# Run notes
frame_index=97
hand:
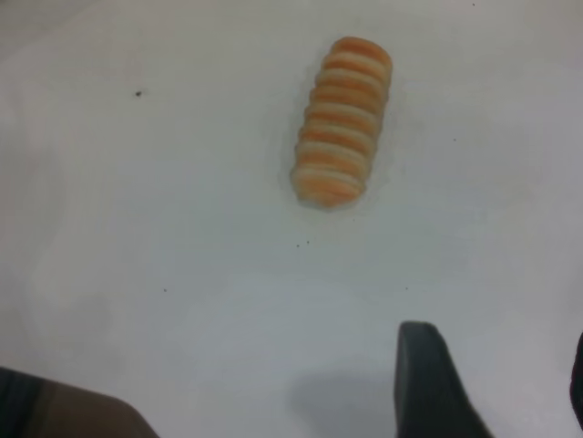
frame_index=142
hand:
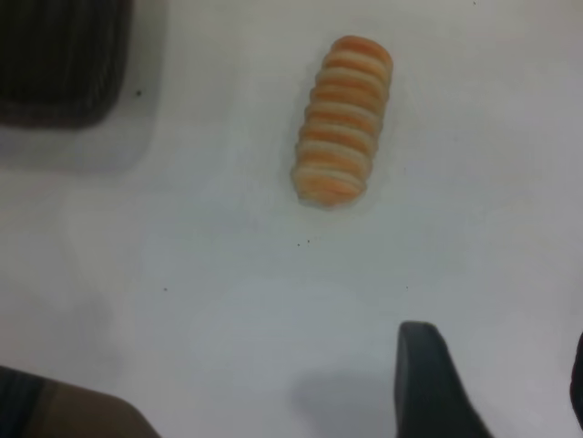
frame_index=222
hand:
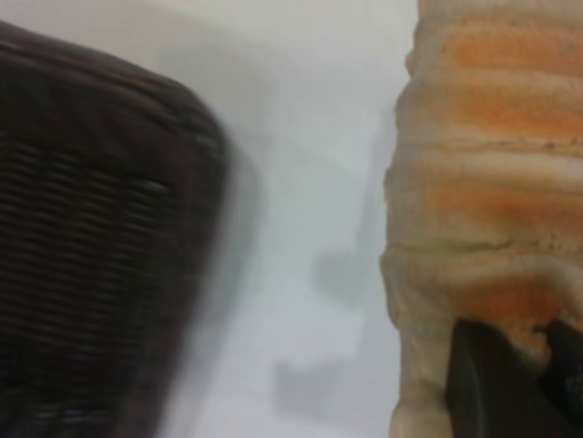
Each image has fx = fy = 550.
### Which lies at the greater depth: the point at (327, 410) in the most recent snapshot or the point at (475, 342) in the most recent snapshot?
Between the point at (327, 410) in the most recent snapshot and the point at (475, 342) in the most recent snapshot, the one lying at greater depth is the point at (327, 410) in the most recent snapshot.

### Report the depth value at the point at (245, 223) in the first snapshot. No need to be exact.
In camera coordinates, the point at (245, 223) in the first snapshot has a depth of 45 centimetres.

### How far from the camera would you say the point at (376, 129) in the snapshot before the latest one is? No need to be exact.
The camera sees the point at (376, 129) in the snapshot before the latest one at a depth of 44 centimetres.

